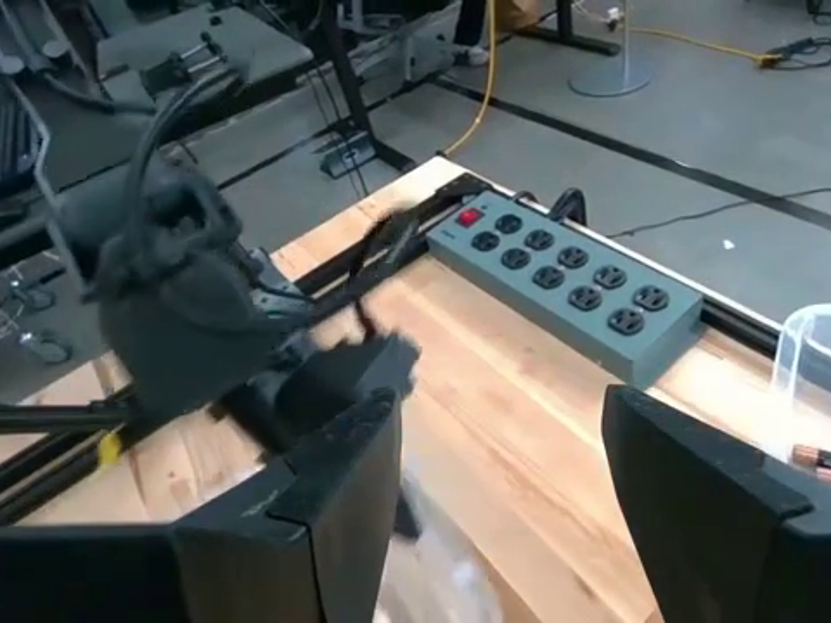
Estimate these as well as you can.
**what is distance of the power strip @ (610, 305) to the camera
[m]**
0.564 m

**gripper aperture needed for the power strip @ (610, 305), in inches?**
4.7 in

